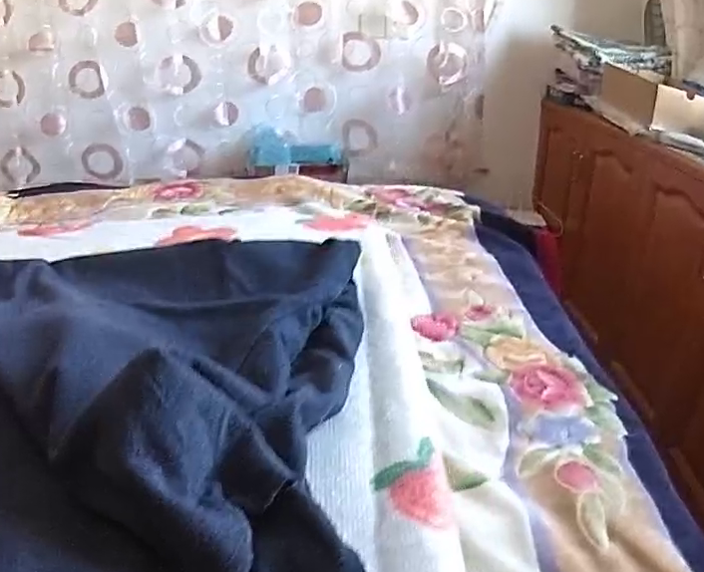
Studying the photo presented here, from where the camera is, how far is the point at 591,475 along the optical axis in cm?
59.4

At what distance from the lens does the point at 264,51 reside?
1997 millimetres

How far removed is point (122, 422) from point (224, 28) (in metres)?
2.044

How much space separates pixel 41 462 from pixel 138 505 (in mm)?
49

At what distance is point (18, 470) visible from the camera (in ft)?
0.553

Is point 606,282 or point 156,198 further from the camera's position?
point 606,282

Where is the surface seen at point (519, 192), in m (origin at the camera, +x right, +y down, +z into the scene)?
(0.621, -0.367, 2.228)

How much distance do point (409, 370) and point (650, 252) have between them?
1.401m

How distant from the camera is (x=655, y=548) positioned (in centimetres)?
49.6

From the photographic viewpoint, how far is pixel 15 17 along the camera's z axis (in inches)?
71.58

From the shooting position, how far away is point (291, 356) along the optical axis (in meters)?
0.249

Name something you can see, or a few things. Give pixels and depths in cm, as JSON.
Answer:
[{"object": "navy blue garment", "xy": [43, 421], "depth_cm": 17.7}, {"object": "floral bedsheet", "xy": [492, 470], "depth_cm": 59.4}]

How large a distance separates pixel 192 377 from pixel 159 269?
0.491 feet

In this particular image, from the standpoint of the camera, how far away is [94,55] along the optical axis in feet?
6.305

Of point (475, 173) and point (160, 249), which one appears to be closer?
point (160, 249)

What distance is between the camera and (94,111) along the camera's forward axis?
200.2 centimetres

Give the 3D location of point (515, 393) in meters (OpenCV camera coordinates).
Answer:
(0.203, 0.123, 0.737)

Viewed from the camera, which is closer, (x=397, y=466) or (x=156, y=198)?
(x=397, y=466)
